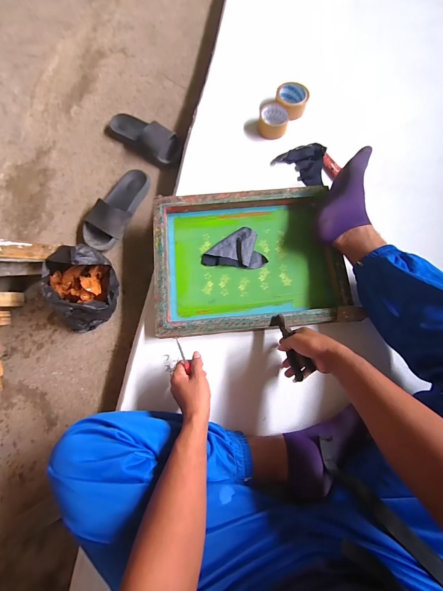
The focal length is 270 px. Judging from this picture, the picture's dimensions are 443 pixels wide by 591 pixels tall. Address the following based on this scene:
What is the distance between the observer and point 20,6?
1.049 m

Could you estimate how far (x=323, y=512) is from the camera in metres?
0.444

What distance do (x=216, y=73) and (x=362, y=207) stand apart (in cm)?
66.0

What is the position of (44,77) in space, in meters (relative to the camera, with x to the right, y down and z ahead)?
(-0.615, -0.755, 0.953)

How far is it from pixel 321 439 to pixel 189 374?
28.0cm

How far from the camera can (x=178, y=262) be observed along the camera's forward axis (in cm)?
70.4

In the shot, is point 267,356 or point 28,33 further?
point 28,33

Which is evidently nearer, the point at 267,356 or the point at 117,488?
the point at 117,488

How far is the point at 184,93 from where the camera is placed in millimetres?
942

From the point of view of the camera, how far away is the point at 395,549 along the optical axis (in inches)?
15.14

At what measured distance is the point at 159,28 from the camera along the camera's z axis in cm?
100.5

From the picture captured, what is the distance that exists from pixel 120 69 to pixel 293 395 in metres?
1.197

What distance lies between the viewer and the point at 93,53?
39.24 inches

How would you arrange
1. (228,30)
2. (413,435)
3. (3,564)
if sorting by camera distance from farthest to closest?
(228,30) → (3,564) → (413,435)

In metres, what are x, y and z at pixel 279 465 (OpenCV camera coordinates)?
(0.110, 0.323, 0.523)

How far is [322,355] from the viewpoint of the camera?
48.7 centimetres

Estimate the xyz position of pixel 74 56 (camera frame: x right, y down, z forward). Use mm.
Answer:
(-526, -857, 984)

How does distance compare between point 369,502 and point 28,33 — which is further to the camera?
point 28,33

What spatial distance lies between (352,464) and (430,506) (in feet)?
0.509

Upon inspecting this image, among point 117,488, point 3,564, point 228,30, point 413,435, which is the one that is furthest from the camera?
point 228,30

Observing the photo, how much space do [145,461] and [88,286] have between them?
398 millimetres

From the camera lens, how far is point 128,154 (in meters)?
0.873

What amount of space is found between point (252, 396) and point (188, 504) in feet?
0.888
